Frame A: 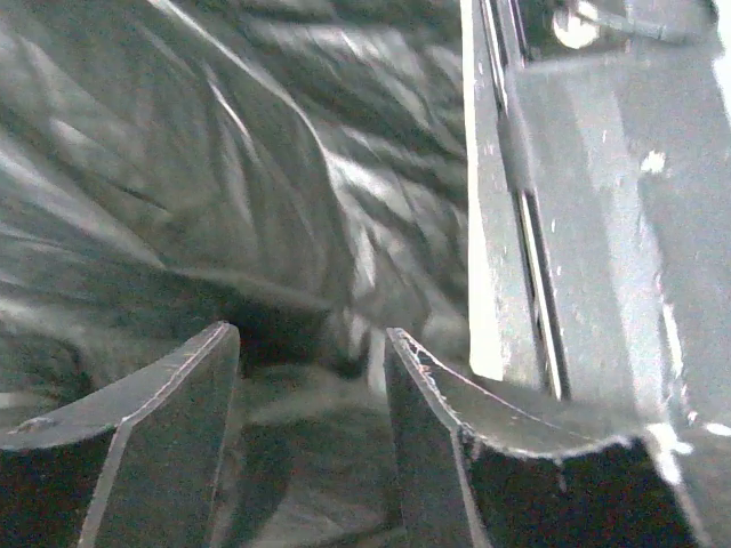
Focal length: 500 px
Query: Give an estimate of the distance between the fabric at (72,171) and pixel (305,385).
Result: roughly 198 mm
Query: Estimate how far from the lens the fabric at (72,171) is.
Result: roughly 296 mm
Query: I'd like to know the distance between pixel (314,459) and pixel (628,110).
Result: roughly 295 mm
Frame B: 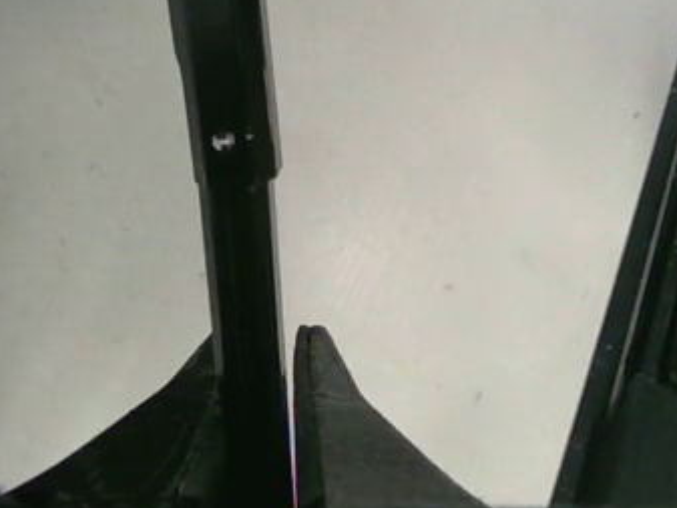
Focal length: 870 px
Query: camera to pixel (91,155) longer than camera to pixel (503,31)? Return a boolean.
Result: false
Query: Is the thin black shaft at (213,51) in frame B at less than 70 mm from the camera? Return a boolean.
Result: false
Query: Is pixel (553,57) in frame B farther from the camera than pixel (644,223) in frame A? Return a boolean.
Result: true
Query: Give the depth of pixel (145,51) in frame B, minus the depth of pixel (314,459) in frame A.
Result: 142 mm
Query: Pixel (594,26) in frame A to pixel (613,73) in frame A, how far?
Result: roughly 37 mm
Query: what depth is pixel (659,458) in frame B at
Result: roughly 476 mm
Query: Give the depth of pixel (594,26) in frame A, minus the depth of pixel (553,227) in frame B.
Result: -147 mm
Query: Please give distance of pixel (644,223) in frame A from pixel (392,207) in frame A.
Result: roughly 154 mm
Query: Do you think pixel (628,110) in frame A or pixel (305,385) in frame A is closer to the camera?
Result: pixel (305,385) in frame A
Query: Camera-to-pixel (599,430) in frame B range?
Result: roughly 471 mm
